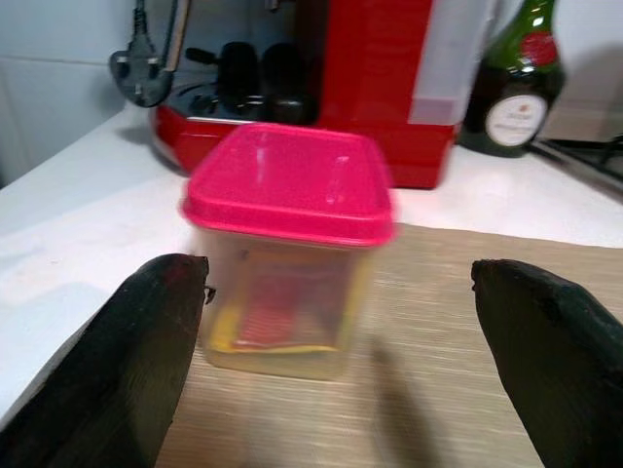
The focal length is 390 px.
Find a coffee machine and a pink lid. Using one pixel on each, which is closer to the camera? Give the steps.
Coffee machine: pixel (382, 70), depth ~ 28.7 cm
Pink lid: pixel (314, 179), depth ~ 15.4 cm
Depths: 15.4 < 28.7
Closer: pink lid
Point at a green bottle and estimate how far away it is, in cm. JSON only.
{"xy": [520, 78], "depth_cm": 41.0}
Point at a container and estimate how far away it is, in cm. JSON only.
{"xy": [288, 204], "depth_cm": 12.6}
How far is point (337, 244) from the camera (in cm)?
12.4
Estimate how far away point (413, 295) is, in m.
0.204
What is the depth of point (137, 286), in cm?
7.3
